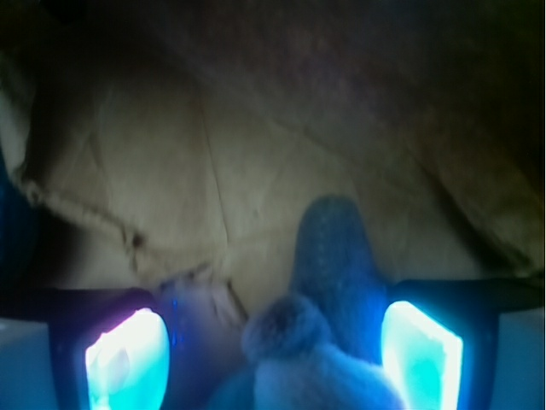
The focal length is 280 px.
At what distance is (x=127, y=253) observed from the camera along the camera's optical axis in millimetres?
71

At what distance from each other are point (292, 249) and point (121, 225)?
45 millimetres

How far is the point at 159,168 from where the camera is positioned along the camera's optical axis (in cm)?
7.5

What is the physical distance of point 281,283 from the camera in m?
0.074

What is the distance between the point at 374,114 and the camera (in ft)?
0.260

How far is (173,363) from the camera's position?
0.227ft

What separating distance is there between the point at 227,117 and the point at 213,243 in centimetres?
3.7

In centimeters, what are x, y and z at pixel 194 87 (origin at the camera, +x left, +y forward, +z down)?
(1.9, 8.2, -3.6)

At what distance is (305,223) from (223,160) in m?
0.029

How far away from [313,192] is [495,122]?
0.048 m

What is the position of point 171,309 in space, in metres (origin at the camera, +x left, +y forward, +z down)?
(0.022, 0.071, 0.026)

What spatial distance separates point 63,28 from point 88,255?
0.068 m

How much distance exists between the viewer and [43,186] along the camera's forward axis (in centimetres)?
6.3

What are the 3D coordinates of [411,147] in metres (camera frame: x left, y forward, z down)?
(-0.043, 0.078, -0.018)

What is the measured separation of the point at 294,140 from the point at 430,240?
0.049 meters

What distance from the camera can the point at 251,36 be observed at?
0.077 m

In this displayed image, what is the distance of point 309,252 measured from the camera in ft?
0.247

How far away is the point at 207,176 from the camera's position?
0.078 metres
